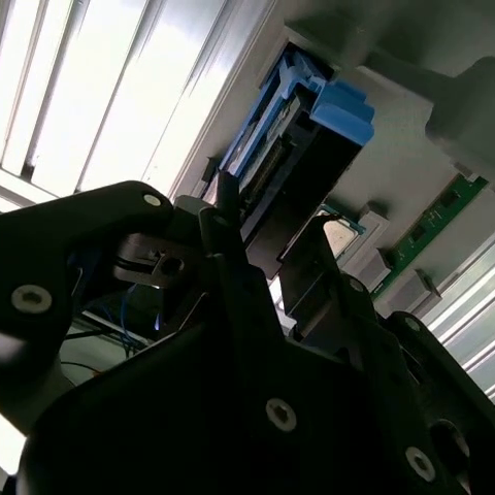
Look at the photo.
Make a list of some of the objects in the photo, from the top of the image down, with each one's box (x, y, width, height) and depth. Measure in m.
- green circuit board: [371, 175, 117, 123]; 0.255 m
- gray plastic part: [337, 205, 52, 68]; 0.277 m
- gray plastic part: [348, 249, 43, 42]; 0.289 m
- gray plastic part: [377, 270, 62, 47]; 0.294 m

